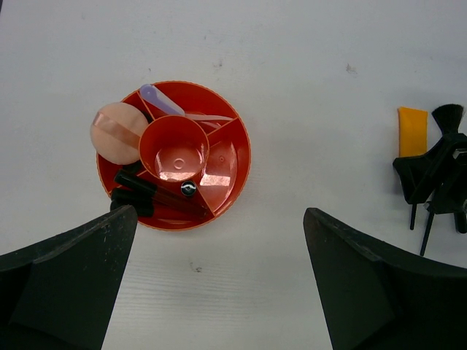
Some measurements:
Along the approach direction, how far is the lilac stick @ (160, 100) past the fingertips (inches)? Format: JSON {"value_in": 6.3}
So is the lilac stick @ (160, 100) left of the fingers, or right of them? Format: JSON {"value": "left"}
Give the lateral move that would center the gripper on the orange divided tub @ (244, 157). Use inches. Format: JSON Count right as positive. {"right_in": 0.8}
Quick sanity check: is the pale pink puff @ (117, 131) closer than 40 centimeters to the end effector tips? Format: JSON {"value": true}
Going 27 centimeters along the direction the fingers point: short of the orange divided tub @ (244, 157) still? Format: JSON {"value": false}
